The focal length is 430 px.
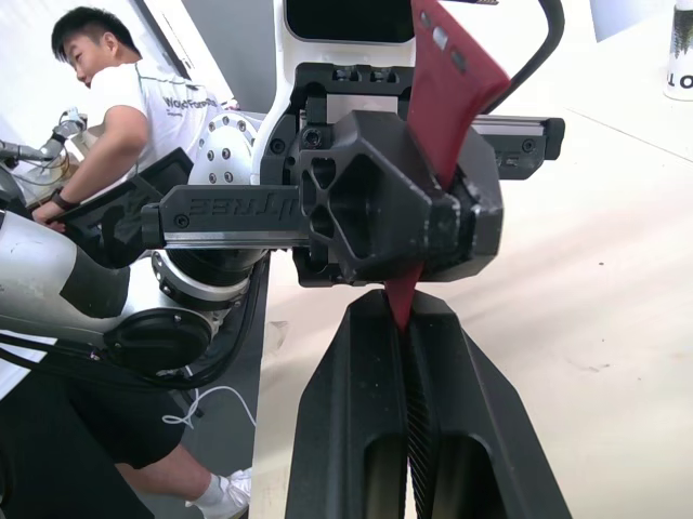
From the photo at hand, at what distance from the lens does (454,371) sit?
65 mm

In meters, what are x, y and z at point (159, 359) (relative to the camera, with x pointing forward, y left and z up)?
(0.288, 0.126, -0.070)

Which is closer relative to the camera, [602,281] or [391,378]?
[391,378]

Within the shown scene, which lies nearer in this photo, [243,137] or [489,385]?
[489,385]

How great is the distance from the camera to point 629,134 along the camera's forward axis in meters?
0.414

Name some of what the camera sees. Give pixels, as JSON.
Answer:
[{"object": "person", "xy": [107, 77]}]

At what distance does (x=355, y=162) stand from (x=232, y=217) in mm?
61

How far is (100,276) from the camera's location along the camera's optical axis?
0.269 metres

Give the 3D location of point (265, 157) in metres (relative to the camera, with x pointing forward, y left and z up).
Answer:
(0.141, 0.027, 0.033)

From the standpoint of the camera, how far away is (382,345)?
0.226 ft

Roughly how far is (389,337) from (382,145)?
3.2 cm

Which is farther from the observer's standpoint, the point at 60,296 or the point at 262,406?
the point at 262,406

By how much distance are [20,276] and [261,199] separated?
0.193 meters

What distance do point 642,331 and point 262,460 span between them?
263mm

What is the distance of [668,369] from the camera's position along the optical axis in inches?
9.01

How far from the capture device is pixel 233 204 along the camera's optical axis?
12.4cm

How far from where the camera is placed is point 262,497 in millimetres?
280

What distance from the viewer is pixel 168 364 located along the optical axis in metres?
0.294
